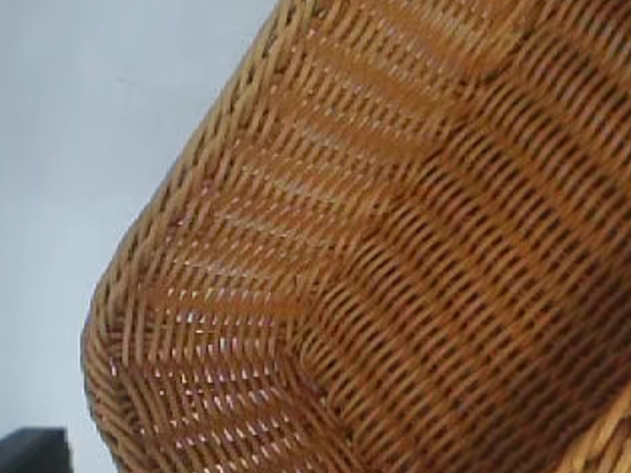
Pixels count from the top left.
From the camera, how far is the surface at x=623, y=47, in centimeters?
It's roughly 33.6 cm from the lens.
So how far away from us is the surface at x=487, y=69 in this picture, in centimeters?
That's 37.0 cm.
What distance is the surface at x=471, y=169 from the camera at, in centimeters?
Roughly 36.9 cm.
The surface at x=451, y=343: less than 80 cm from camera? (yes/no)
yes
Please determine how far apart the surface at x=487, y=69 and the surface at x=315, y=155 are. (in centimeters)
Roughly 7.1 cm.
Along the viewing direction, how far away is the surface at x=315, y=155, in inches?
It's 14.2 in away.
